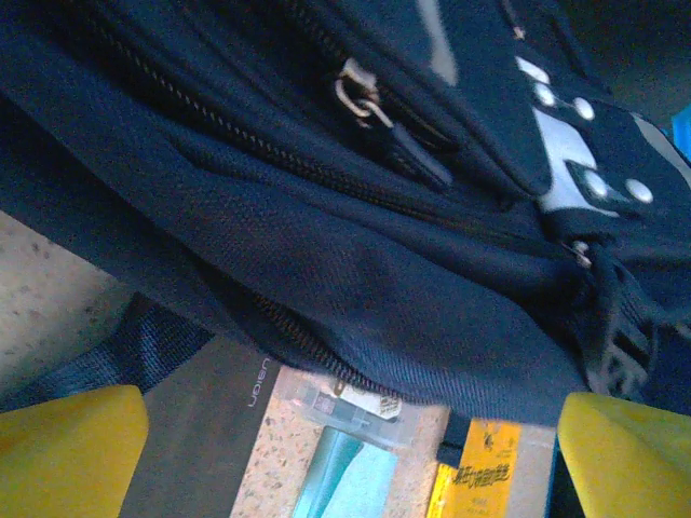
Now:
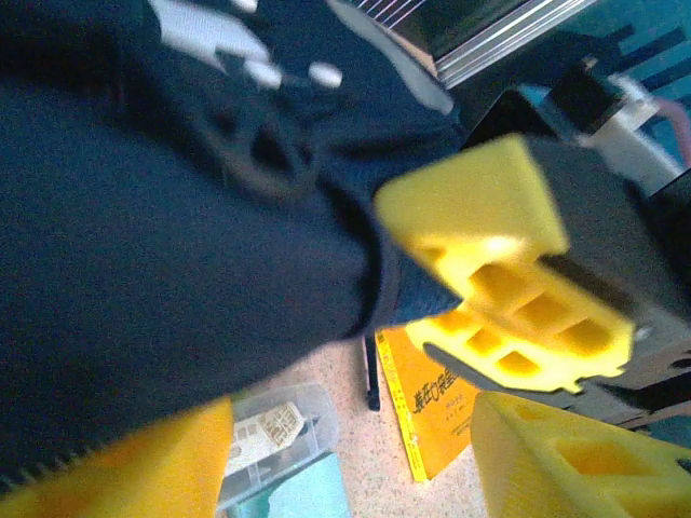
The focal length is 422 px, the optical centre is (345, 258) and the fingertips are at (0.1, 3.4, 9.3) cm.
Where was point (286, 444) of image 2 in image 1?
[384, 416]
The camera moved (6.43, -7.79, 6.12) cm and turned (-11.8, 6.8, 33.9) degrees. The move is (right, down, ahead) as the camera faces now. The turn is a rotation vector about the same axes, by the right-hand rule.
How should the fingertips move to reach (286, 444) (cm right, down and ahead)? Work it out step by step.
Same point in image 1: (384, 416)
Lens distortion: small
Corrected for the turn = (384, 416) rotated by (11.8, -6.8, -33.9) degrees = (388, 295)
Disparity in y = 295 − 444 = -149 px
Pixels from centre = 295 − 258 = 37 px
Depth = (focal length × move down − pixels from centre × move ahead) / disparity = (422 × (-7.79) − 37 × 6.12) / (-149) = (-3287.38 − 226.44) / (-149) = -3513.82 / (-149) = 23.6 cm
Right of the camera = (x − centre x) × depth / focal length = (286 − 345) × 23.6 / 422 = -3.3 cm
Down from the camera = (y − centre y) × depth / focal length = (444 − 258) × 23.6 / 422 = 10.4 cm
Offset = (right, down, depth) − fingertips = (-3.3, 10.4, 23.6) − (0.1, 3.4, 9.3) = (-3.4, 7.0, 14.3) cm
Between the fingers? no
